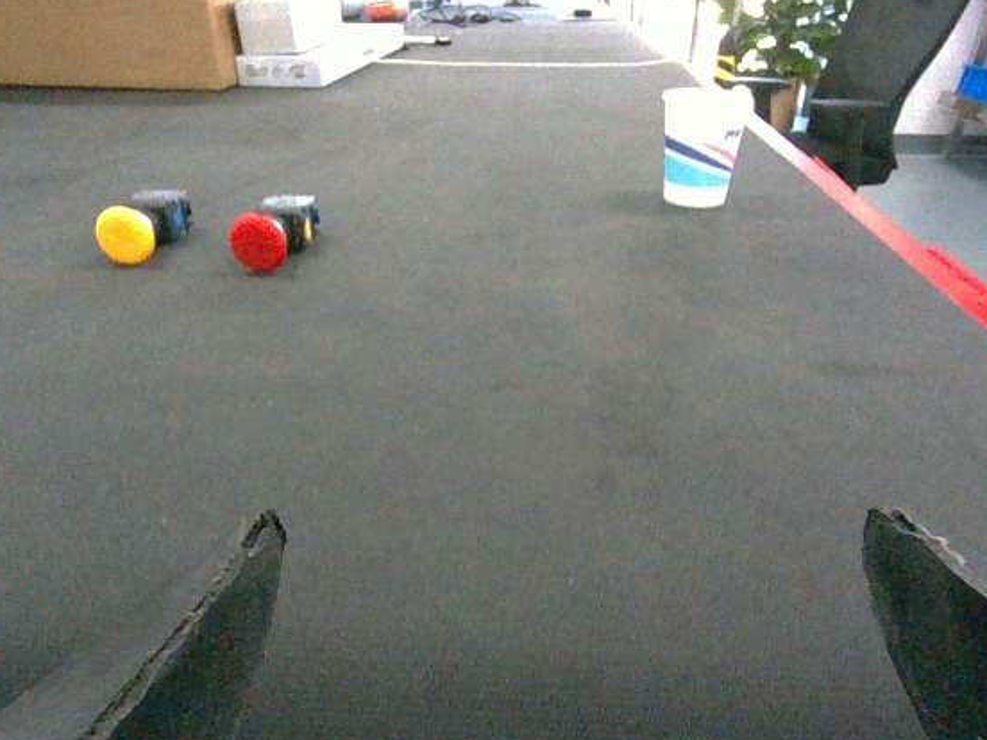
After rotating the picture half a turn, is the paper cup at (x=705, y=149) on the right or left of the red button at (x=261, y=240)?
left

If the arm slides the paper cup at (x=705, y=149) to the left in the image, does that move it toward or away from the red button at (x=261, y=240)?
toward

